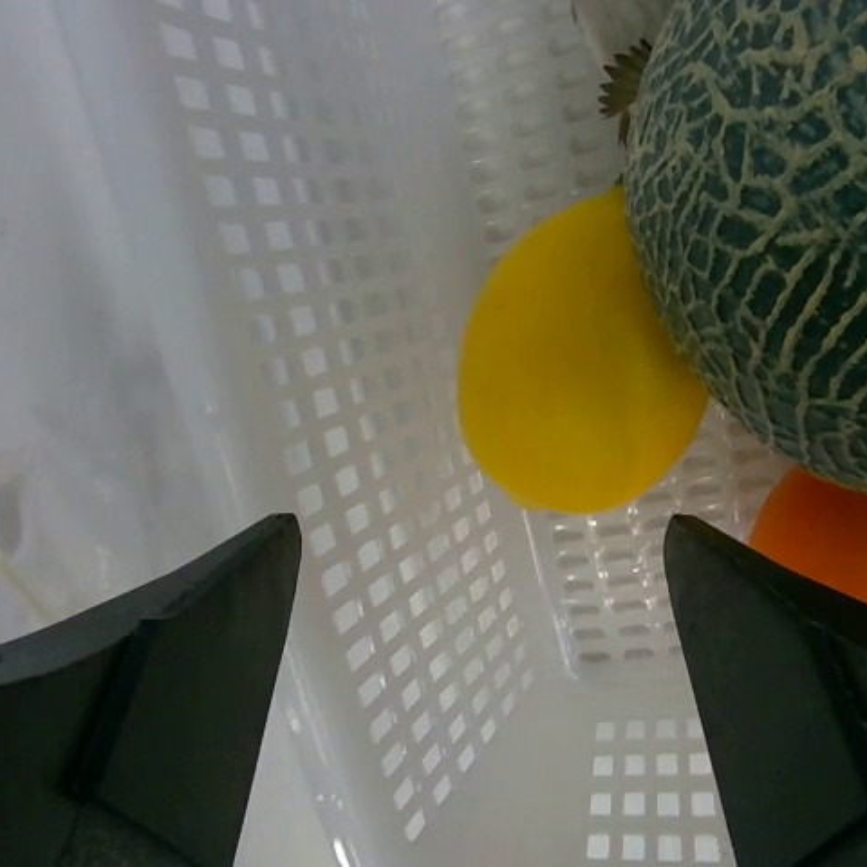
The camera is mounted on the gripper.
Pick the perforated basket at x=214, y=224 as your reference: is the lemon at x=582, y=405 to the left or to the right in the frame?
right
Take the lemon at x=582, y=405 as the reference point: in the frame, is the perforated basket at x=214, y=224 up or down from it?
up
